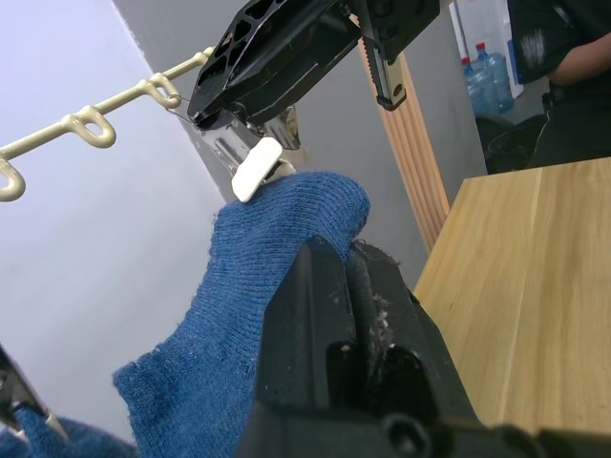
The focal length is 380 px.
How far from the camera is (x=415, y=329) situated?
66 millimetres

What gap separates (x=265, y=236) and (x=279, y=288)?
0.052 meters

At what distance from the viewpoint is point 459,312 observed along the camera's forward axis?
1.259 feet

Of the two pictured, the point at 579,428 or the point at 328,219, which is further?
the point at 579,428

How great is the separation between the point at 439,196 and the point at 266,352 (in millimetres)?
493

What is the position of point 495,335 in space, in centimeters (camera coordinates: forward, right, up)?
(33.8, 18.0, -9.8)

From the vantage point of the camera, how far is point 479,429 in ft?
0.190

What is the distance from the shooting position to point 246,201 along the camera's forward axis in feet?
0.473

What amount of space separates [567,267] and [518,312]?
0.063 meters

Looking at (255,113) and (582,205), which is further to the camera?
(582,205)

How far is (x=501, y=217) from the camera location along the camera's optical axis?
0.444 metres

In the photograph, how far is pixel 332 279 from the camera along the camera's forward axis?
74 millimetres

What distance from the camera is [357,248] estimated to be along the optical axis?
0.090 metres

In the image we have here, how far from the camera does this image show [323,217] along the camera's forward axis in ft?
0.360

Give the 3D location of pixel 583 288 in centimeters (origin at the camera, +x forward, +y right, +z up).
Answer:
(31.9, 24.8, -5.2)

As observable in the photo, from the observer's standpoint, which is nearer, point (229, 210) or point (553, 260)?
point (229, 210)

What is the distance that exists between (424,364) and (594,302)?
13.20 inches

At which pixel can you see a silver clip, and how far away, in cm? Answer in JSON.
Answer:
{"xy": [256, 169], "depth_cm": 13.9}
